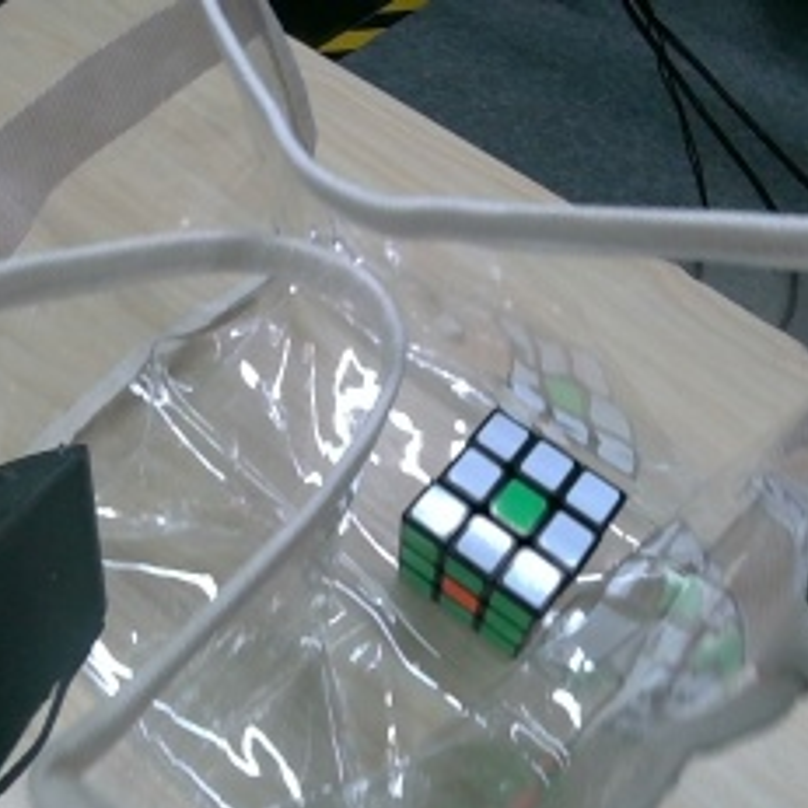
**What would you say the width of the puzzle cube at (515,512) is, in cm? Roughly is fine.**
Around 6 cm.

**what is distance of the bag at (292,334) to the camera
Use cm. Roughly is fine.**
Around 36 cm.

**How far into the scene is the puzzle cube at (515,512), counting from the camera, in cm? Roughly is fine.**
Around 26 cm.

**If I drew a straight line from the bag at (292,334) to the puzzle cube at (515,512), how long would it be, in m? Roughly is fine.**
Around 0.15 m.

